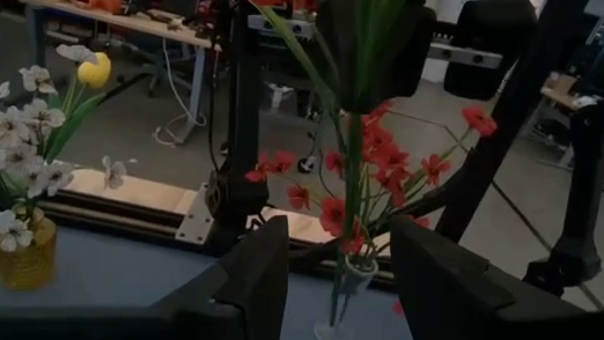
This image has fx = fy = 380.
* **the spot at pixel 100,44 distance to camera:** 4.15 m
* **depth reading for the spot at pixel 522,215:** 3.06 m
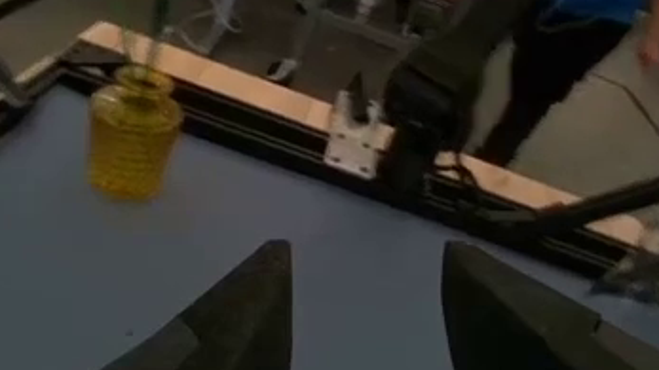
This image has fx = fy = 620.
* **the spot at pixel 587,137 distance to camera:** 3.47 m
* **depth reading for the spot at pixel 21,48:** 2.28 m
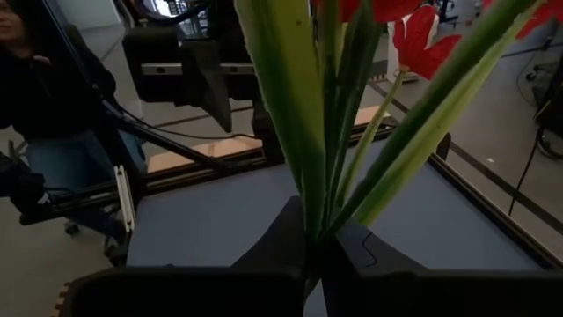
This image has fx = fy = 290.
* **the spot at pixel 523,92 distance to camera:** 2.55 m
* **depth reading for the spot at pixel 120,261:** 0.58 m
